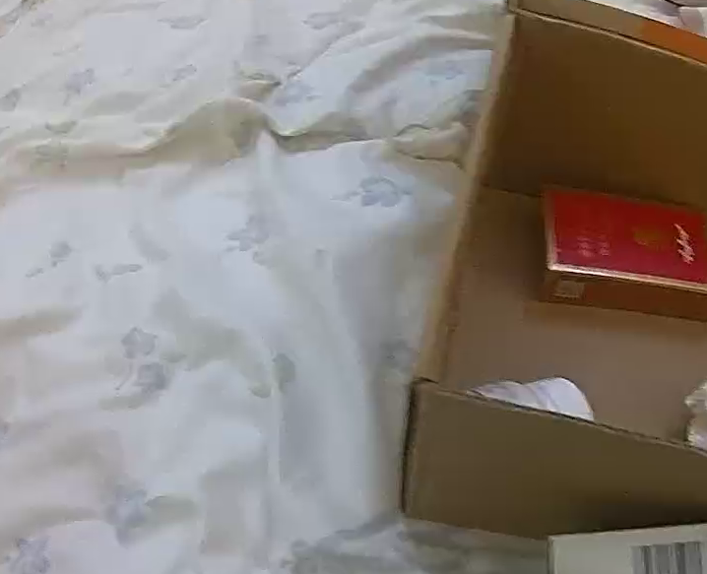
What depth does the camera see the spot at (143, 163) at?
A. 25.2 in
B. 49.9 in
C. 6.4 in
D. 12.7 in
D
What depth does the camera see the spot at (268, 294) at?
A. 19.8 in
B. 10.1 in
B
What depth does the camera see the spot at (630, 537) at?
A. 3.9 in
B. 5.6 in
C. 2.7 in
B
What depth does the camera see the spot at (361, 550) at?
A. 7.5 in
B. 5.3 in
A
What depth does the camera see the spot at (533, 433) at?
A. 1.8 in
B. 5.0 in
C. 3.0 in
B
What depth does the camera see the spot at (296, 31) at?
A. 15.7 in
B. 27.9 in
A
